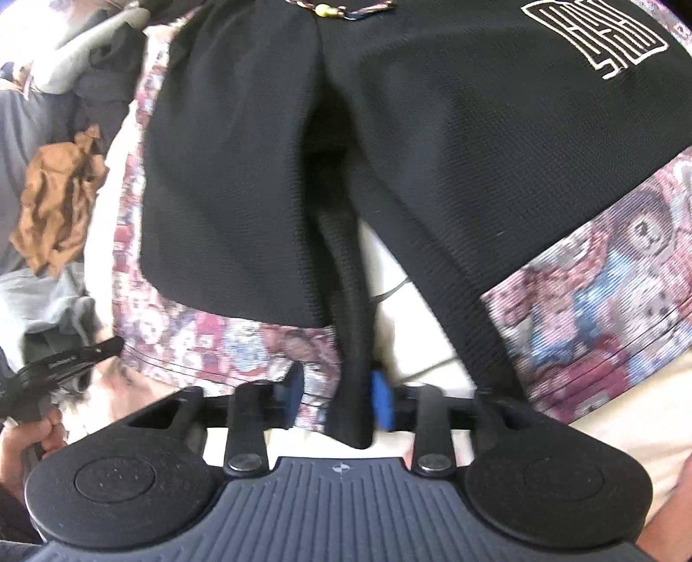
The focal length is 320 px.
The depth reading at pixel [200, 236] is 191 millimeters.
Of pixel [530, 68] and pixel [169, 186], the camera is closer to pixel [530, 68].
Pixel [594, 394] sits 99 millimeters from the camera.
